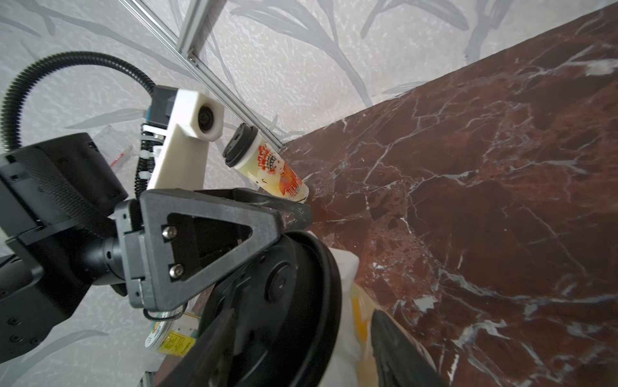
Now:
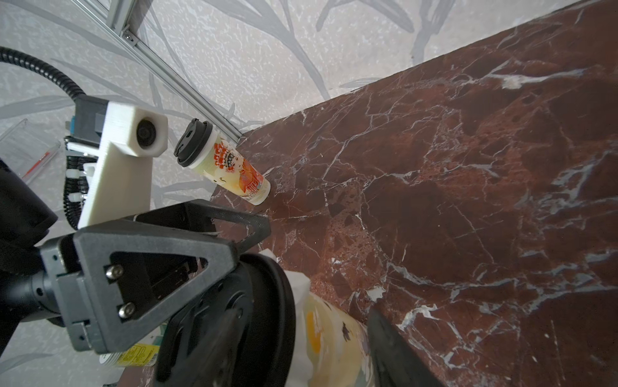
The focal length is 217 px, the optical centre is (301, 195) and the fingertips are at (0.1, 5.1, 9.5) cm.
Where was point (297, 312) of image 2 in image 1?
[343, 288]
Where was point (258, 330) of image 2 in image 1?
[302, 300]
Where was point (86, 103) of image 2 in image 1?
[161, 90]
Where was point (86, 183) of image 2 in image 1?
[154, 163]
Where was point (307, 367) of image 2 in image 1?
[355, 348]
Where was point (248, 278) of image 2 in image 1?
[291, 248]
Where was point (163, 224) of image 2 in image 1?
[214, 195]
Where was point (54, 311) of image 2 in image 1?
[118, 275]
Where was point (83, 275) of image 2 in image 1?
[144, 233]
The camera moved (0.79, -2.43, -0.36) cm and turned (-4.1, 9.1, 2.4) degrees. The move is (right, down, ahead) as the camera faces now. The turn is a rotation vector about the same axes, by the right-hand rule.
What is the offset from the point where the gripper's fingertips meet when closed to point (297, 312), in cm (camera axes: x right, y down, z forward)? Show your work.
Same point in image 1: (343, 288)
Lens distortion: small
With the camera's turn undone = (343, 288) rotated by (4.1, -9.1, -2.4) degrees = (311, 268)
Disparity in y = 268 − 312 = -44 px
Pixels from centre = 268 − 195 = 73 px
Depth = (focal length × move down − pixels from centre × move ahead) / disparity = (217 × (-2.43) − 73 × (-0.36)) / (-44) = (-527.31 − (-26.28)) / (-44) = -501.03 / (-44) = 11.4 cm
Right of the camera ≈ -0.2 cm
Down from the camera ≈ 5.7 cm
Offset = (right, down, depth) − fingertips = (-0.2, 5.7, 11.4) − (0.1, 5.1, 9.5) = (-0.3, 0.6, 1.9) cm
Is that point where the fingertips would close? maybe
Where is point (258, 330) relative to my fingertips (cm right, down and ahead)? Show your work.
Same point in image 1: (302, 300)
Lens distortion: small
With the camera's turn undone = (302, 300) rotated by (4.1, -9.1, -2.4) degrees = (272, 283)
Disparity in y = 283 − 330 = -47 px
Pixels from centre = 283 − 195 = 88 px
Depth = (focal length × move down − pixels from centre × move ahead) / disparity = (217 × (-2.43) − 88 × (-0.36)) / (-47) = (-527.31 − (-31.68)) / (-47) = -495.63 / (-47) = 10.5 cm
Right of the camera ≈ -2.1 cm
Down from the camera ≈ 6.1 cm
Offset = (right, down, depth) − fingertips = (-2.1, 6.1, 10.5) − (0.1, 5.1, 9.5) = (-2.2, 1.0, 1.0) cm
Is that point where the fingertips would close? maybe
